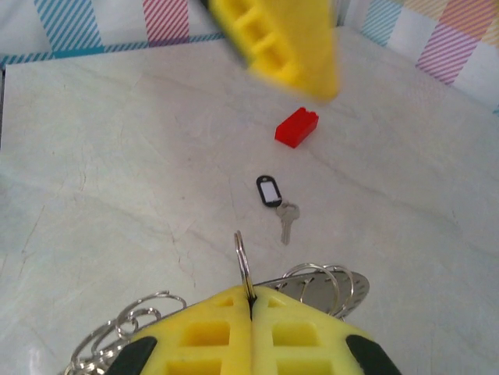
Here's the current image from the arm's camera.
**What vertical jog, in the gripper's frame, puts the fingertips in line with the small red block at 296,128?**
3.4 cm down.

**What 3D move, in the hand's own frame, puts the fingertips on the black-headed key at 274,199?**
2.8 cm right, 8.5 cm down, 22.6 cm forward.

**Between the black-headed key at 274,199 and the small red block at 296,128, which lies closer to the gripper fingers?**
The black-headed key.

